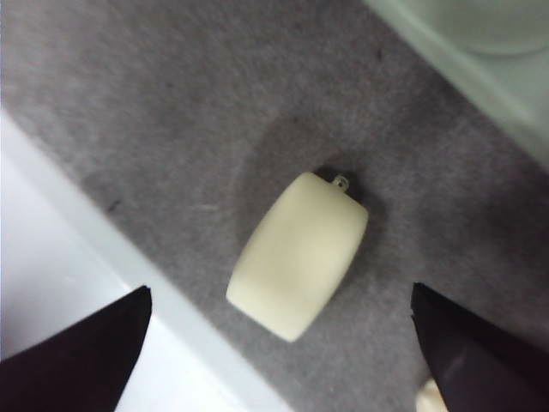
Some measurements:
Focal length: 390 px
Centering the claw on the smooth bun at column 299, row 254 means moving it 6mm to the right and 3mm up.
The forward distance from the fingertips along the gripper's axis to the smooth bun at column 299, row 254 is 24mm.
